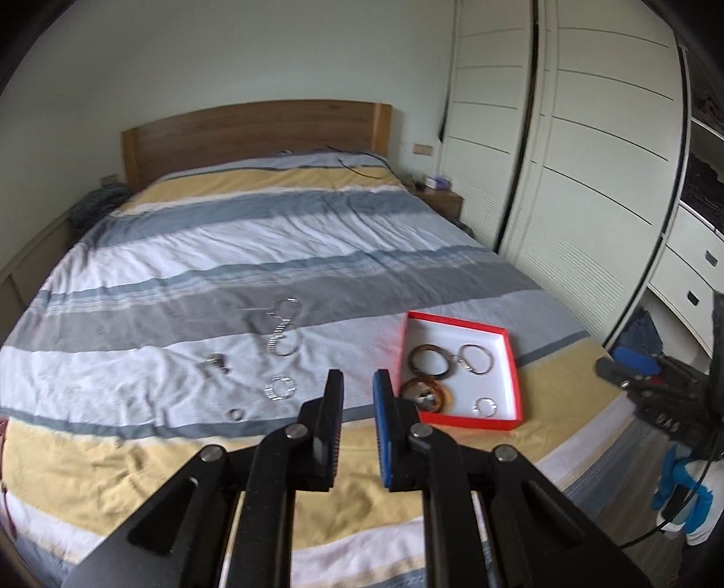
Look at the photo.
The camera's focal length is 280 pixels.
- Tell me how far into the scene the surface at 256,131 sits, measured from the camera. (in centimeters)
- Roughly 142.0 centimeters from the viewpoint.
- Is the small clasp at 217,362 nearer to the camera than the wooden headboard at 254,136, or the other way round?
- The nearer one is the small clasp.
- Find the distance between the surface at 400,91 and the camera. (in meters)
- 1.537 meters.
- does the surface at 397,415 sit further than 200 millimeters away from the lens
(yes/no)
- no
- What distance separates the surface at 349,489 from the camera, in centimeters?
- Somewhere near 29.2 centimeters.
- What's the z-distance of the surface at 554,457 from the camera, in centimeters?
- Roughly 30.6 centimeters.
